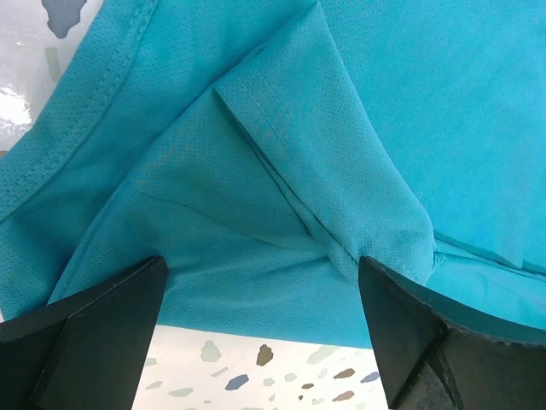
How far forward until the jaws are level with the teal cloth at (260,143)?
The teal cloth at (260,143): 2.9 cm.
